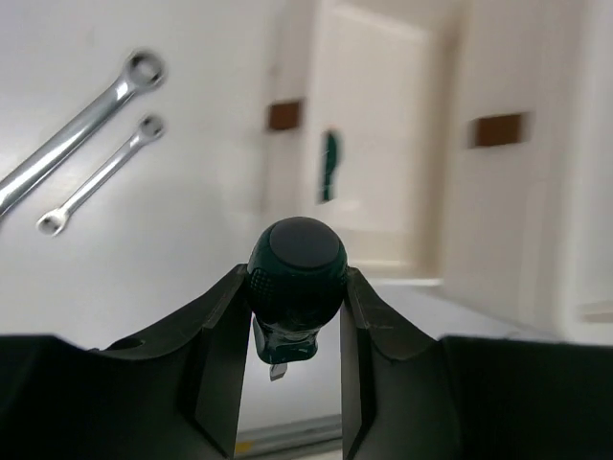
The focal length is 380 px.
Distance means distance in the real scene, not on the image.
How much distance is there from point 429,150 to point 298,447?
361 millimetres

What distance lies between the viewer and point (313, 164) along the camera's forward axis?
265mm

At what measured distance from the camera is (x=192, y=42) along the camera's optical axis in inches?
13.75

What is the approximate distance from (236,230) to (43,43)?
0.22 meters

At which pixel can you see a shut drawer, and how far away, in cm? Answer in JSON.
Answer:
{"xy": [499, 129], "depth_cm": 25.7}

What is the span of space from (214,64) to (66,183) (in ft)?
0.56

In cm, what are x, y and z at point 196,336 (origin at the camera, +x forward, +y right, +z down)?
(7.9, -2.3, 2.2)

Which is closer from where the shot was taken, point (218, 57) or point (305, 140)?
point (305, 140)

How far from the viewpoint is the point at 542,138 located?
236 millimetres

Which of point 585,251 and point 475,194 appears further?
point 475,194

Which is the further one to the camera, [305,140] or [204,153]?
[204,153]

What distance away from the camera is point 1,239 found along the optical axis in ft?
0.99

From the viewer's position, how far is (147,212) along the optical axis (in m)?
0.35

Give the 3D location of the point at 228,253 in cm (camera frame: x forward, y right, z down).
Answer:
(38.1, -7.9, 2.0)

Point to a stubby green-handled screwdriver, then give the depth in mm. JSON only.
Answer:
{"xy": [296, 264], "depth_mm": 116}

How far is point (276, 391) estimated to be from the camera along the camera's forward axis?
418mm

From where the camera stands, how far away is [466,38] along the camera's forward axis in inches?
11.68

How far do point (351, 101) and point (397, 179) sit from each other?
0.09 metres

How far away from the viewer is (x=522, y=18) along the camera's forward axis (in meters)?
0.25
